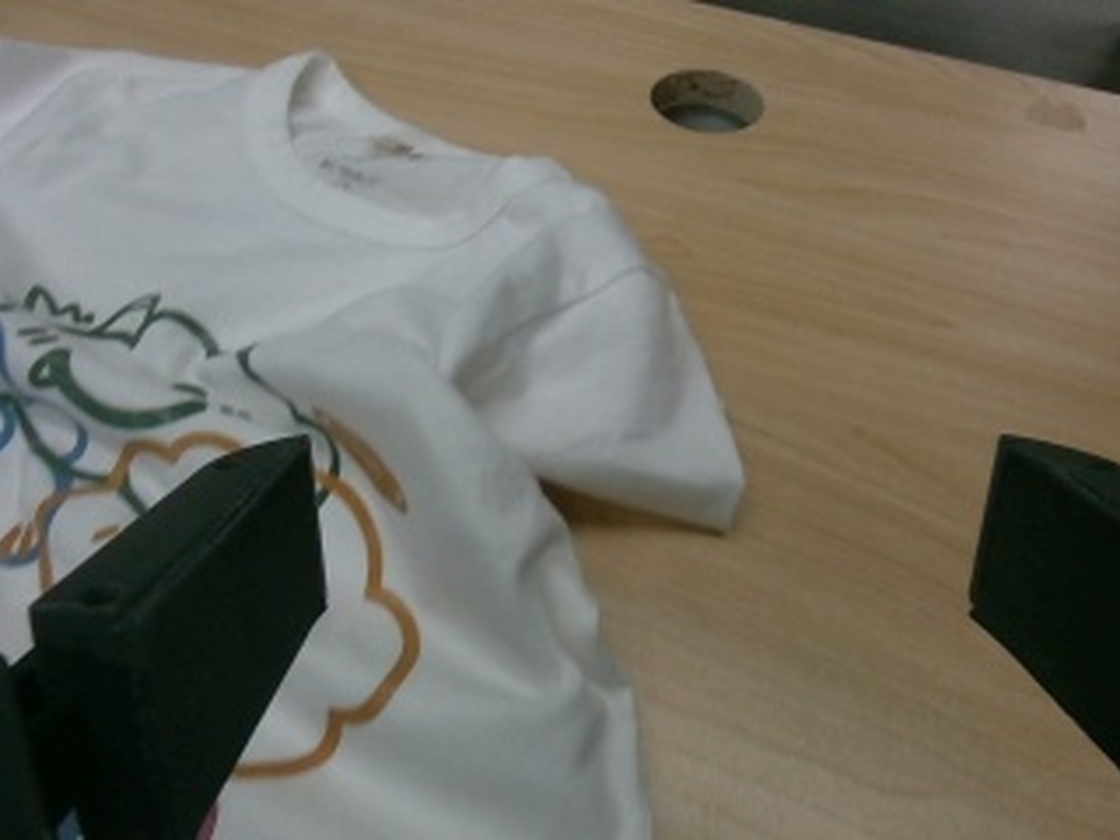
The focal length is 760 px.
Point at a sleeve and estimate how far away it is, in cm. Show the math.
Position in the image: (589, 390)
Endpoints: (554, 311), (652, 509)
Size in the image = √((652 - 554)² + (509 - 311)²) = 221 px
Actual size ≈ 5.9 cm
Distance = focal length · actual size / size in the image = 760 · 5.9 / 221 = 20.3 cm
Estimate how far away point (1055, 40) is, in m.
1.501
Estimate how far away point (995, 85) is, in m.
0.344
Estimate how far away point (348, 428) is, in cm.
19.3
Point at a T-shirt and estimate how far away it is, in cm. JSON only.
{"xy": [180, 267], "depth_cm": 25.9}
